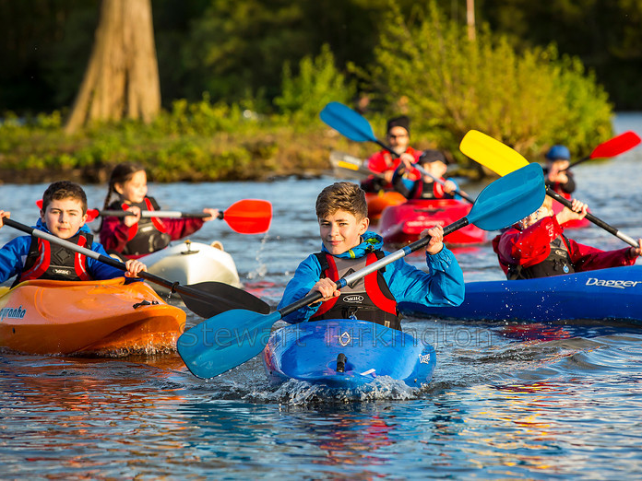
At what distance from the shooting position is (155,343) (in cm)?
1055

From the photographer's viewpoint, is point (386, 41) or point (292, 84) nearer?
point (386, 41)

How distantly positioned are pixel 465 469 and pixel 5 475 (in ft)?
5.11

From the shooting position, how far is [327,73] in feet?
139

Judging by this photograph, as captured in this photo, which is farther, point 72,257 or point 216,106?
point 216,106

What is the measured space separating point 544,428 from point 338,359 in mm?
872

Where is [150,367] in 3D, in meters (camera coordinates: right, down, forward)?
(-0.86, 0.64, 9.97)

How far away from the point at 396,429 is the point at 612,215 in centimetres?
1633

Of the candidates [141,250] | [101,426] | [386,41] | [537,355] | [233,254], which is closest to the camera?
[101,426]

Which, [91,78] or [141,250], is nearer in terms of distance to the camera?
[141,250]

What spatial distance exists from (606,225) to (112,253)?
123 inches

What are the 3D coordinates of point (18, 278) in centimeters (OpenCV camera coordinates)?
(-170, 21, 1102)

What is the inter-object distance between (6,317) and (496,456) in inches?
172

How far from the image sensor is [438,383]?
893 cm

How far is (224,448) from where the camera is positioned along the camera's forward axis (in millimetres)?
7155

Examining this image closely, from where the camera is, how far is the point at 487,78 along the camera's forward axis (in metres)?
32.9

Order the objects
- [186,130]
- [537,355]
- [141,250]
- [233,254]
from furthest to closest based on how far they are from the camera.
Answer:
[186,130] → [233,254] → [141,250] → [537,355]

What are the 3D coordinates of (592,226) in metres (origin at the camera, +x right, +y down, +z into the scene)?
(3.01, -0.16, 21.71)

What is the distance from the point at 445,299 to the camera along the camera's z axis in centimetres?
843

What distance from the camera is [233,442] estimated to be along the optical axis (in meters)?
7.28

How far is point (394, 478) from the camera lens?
6.46 m

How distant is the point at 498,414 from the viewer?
7.94m

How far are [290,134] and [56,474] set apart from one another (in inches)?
1252
